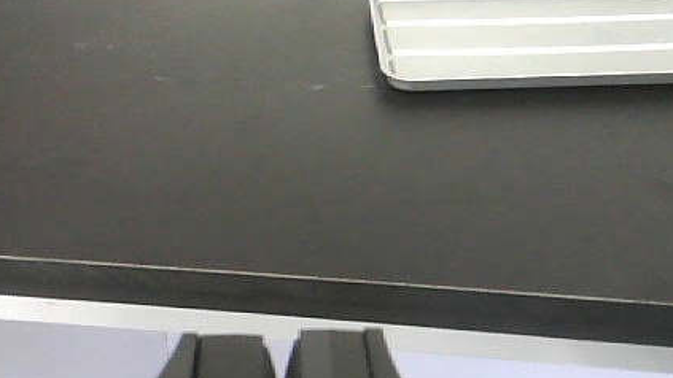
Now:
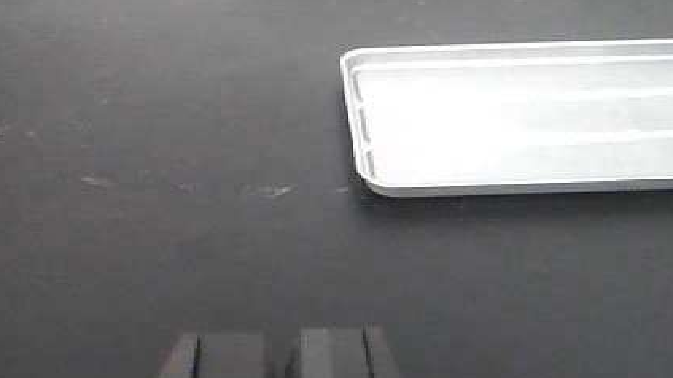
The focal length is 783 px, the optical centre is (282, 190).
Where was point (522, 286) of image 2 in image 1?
[512, 149]
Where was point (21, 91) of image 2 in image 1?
[97, 16]
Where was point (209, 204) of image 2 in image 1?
[259, 95]
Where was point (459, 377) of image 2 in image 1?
[458, 204]
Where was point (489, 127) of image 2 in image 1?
[492, 42]
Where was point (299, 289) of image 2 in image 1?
[334, 150]
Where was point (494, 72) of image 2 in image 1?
[498, 3]
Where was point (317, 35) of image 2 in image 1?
out of view
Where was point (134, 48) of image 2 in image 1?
out of view
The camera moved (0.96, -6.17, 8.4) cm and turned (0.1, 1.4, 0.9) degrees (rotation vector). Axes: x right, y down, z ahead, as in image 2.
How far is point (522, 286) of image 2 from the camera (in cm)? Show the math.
Same point in image 1: (512, 149)
Lens distortion: small
Without the rotation = (512, 149) rotated by (-0.1, -1.4, -0.9) degrees = (491, 147)
Parallax in y = 147 - 286 = -139 px
Pixels from centre = 147 - 190 = -43 px
Depth = (focal length * move down - pixels from centre * move ahead) / parallax = (783 * (-6.17) - (-43) * 8.4) / (-139) = (-4831.11 - (-361.2)) / (-139) = -4469.91 / (-139) = 32.2 cm
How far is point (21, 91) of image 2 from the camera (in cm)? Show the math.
Same point in image 1: (97, 16)
Lens distortion: small
Without the rotation = (97, 16) rotated by (-0.1, -1.4, -0.9) degrees = (74, 19)
Parallax in y = 19 - 91 = -72 px
Pixels from centre = 19 - 190 = -171 px
Depth = (focal length * move down - pixels from centre * move ahead) / parallax = (783 * (-6.17) - (-171) * 8.4) / (-72) = (-4831.11 - (-1436.4)) / (-72) = -3394.71 / (-72) = 47.1 cm
